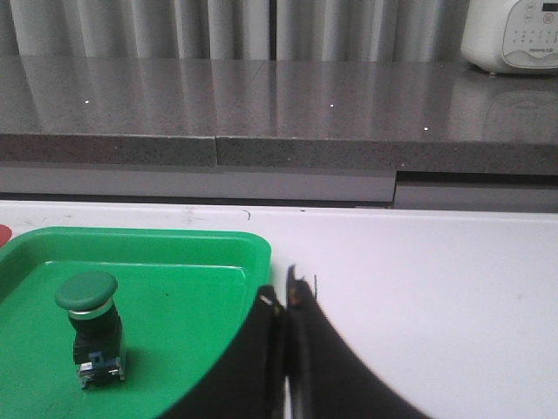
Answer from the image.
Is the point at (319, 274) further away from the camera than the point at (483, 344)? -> Yes
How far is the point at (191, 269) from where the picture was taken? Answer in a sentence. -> I'd say 0.429 m.
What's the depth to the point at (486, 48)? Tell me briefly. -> Depth: 0.853 m.
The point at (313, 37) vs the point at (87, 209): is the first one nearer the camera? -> No
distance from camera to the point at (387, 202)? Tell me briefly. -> 0.560 m.
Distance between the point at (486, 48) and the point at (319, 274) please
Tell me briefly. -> Around 0.675 m.
